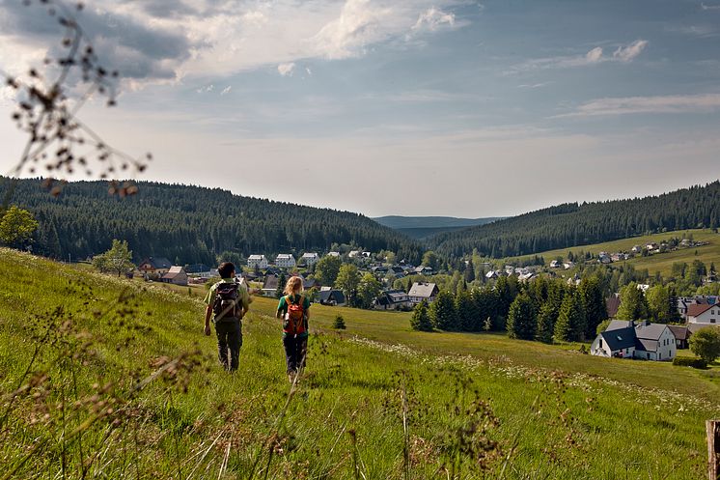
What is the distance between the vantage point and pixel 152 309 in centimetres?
1688

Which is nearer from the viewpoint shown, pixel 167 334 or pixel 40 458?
pixel 40 458

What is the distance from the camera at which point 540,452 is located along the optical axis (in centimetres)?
732

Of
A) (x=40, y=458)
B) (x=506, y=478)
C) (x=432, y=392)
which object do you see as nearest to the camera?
(x=40, y=458)

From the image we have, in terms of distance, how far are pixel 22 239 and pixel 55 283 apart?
2237 inches

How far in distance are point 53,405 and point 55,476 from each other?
3.14ft

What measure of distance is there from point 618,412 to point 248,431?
11860mm

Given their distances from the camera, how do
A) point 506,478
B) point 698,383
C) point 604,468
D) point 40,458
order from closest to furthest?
point 40,458
point 506,478
point 604,468
point 698,383

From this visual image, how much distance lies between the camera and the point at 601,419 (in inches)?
478

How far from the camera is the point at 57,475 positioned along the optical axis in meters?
3.40

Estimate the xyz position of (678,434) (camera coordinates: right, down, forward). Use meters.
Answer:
(7.70, 4.68, 12.70)

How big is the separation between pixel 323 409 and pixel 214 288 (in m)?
3.93

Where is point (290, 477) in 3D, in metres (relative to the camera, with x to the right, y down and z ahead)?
(-0.53, 1.83, 4.06)

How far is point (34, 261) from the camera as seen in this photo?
22.5 meters

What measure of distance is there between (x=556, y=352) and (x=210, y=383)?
71210mm

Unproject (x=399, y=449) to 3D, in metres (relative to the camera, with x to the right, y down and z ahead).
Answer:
(0.46, 2.47, 6.22)

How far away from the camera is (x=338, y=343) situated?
18953 millimetres

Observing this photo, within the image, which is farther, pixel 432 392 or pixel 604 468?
pixel 432 392

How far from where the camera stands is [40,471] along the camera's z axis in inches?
142

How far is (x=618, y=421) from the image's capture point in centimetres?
1232

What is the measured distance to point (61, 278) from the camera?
17.4 metres

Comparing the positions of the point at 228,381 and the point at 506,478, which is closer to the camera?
the point at 506,478

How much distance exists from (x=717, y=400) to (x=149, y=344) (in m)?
34.9
